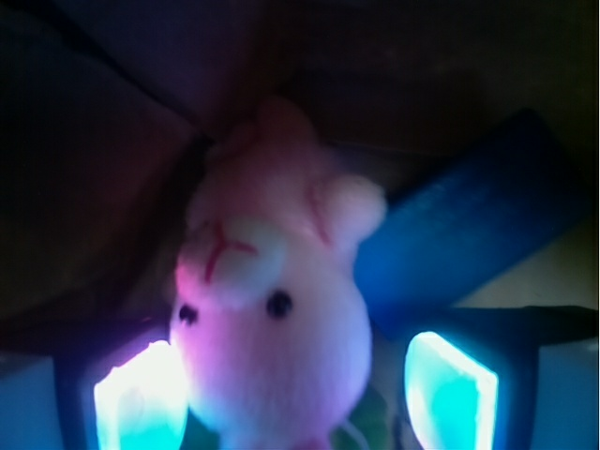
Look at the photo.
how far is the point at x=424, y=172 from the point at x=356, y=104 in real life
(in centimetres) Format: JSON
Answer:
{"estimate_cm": 3.5}
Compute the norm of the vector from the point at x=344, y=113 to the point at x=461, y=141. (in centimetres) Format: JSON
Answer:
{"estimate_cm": 4.3}
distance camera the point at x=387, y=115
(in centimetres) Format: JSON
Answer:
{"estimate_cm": 11.0}
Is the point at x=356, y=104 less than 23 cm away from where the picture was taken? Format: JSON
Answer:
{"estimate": true}
